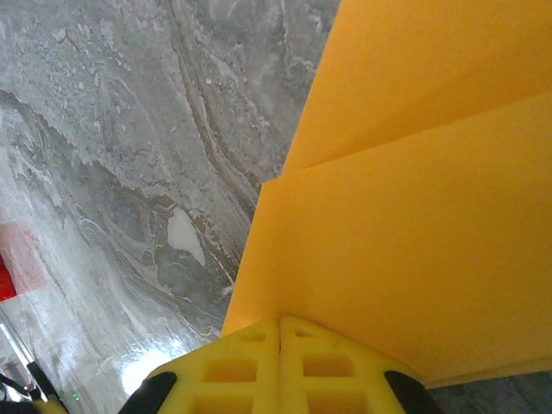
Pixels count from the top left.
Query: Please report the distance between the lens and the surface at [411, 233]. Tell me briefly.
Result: The surface at [411, 233] appears at a camera distance of 6.3cm.
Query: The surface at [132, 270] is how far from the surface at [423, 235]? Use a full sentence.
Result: The direct distance between the surface at [423, 235] and the surface at [132, 270] works out to 13.4cm.
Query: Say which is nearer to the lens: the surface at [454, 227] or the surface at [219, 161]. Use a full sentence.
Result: Between the surface at [454, 227] and the surface at [219, 161], the lens is nearest to the surface at [454, 227].
